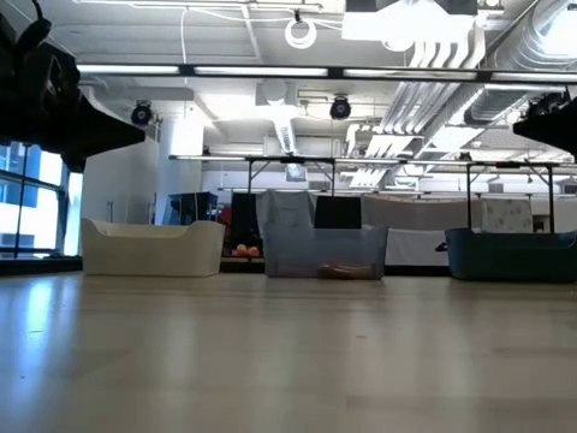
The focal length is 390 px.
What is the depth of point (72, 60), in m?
0.445
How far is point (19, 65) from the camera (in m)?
0.350
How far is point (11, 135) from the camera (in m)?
0.408
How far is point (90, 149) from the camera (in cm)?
44.4
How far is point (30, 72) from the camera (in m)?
0.349
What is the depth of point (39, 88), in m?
0.348
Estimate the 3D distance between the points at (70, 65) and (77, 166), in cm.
11.8
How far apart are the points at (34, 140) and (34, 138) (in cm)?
0.4
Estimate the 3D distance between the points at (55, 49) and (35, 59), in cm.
9.1
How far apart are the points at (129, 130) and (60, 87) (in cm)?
9.4
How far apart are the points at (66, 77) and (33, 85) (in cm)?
12.1
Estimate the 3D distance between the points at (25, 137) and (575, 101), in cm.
59.7
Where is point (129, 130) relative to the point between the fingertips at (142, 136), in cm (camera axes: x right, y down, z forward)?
-1.0, -0.5, -1.1
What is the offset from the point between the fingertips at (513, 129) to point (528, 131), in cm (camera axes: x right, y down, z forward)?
1.0, 0.6, -1.5
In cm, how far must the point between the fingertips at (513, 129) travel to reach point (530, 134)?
2.2
